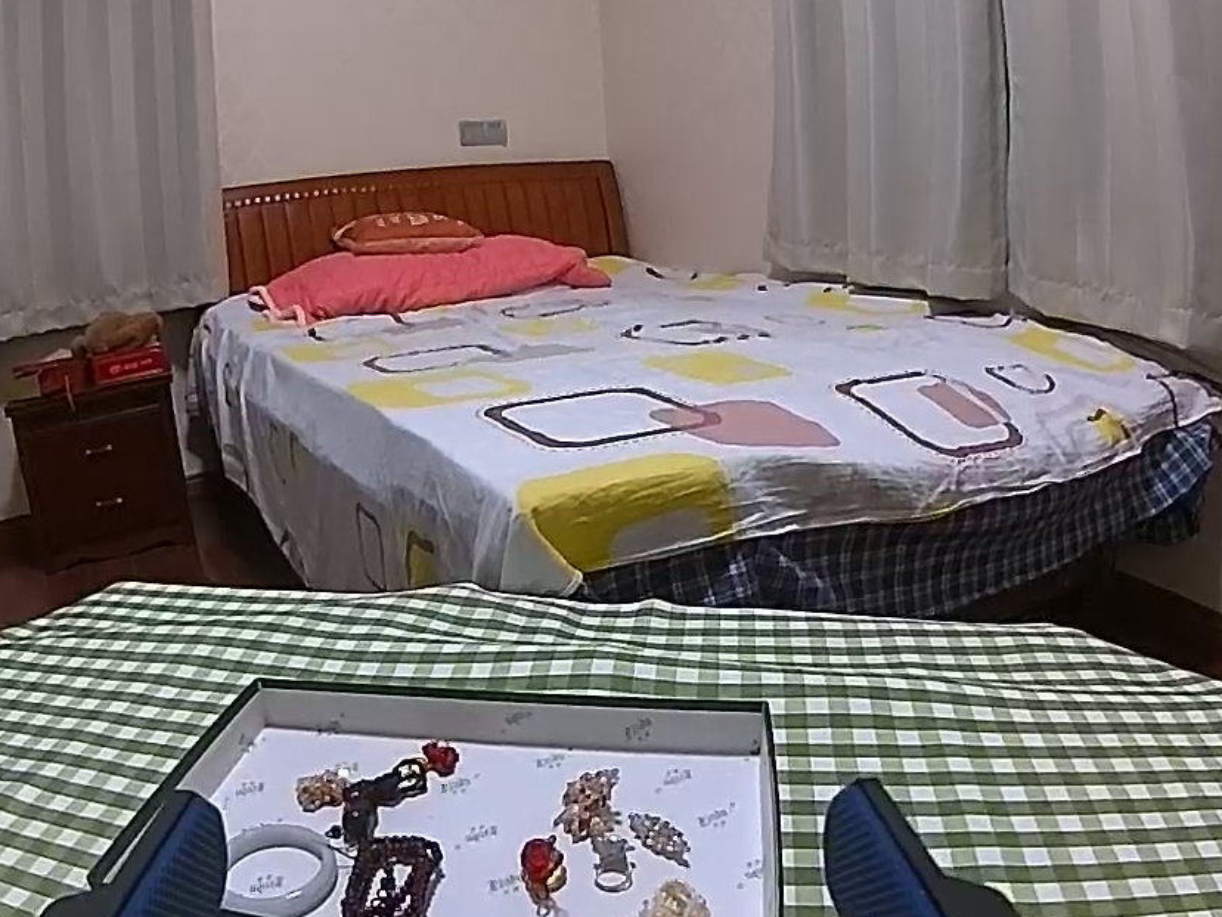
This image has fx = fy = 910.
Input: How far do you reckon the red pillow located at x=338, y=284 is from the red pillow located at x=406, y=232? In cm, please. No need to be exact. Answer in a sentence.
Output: They're about 27 cm apart.
